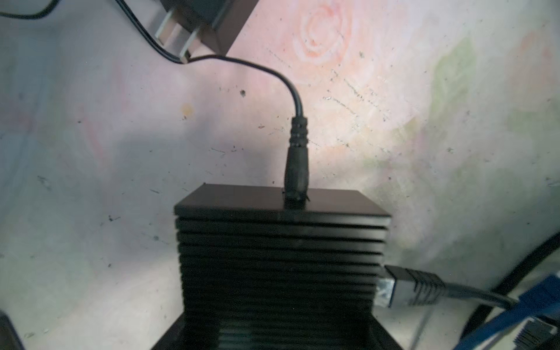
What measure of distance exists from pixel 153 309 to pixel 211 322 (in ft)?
0.283

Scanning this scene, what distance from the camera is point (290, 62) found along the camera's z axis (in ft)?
0.373

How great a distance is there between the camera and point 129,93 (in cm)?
10.6

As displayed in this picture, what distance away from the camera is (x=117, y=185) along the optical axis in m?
0.112

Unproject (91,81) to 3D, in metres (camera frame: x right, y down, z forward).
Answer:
(-0.095, -0.054, 0.103)

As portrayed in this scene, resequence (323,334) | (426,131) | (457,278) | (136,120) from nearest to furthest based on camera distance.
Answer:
1. (323,334)
2. (136,120)
3. (426,131)
4. (457,278)

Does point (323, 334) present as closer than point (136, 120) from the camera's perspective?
Yes

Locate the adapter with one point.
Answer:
(211, 24)

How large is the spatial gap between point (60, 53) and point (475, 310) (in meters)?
0.321

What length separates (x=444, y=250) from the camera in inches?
5.84

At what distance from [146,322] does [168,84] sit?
0.451 ft

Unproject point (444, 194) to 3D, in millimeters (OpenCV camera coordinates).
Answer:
(124, 3, 141)

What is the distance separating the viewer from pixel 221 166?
11.8 centimetres

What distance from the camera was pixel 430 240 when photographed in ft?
0.476

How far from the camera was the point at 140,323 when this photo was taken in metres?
0.126

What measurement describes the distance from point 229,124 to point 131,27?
0.065 m

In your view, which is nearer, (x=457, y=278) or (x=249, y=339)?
(x=249, y=339)

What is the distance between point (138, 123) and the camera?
10.9cm
